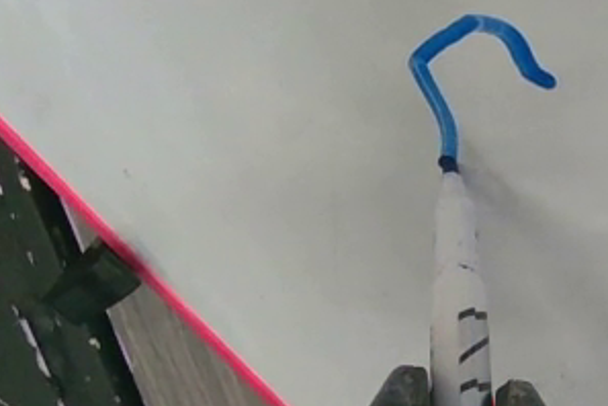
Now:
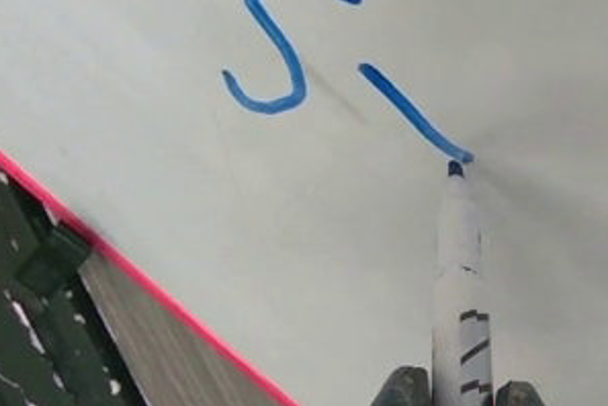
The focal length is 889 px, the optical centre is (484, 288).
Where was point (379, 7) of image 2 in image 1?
[575, 95]
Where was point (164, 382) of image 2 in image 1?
out of view
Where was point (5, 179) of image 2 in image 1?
[27, 185]
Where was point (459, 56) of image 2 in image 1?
out of view
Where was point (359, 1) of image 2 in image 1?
[552, 85]
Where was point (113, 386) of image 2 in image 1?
out of view
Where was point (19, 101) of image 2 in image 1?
[85, 117]
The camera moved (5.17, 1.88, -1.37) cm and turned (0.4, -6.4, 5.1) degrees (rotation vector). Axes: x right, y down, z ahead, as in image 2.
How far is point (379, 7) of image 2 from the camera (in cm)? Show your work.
In image 1: (575, 95)
Lens distortion: small
With the camera's turn undone = (575, 95) rotated by (-0.4, 6.4, -5.1) degrees = (659, 86)
Disparity in x = 659 - 379 = 280 px
Pixels from centre = 659 - 484 = 175 px
Depth = (focal length * move right - pixels from centre * move ahead) / disparity = (889 * 5.17 - 175 * (-1.37)) / 280 = (4596.13 - (-239.75)) / 280 = 4835.88 / 280 = 17.3 cm
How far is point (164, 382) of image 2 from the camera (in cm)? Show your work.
In image 1: out of view, so can't triangulate
Estimated depth: about 32.0 cm
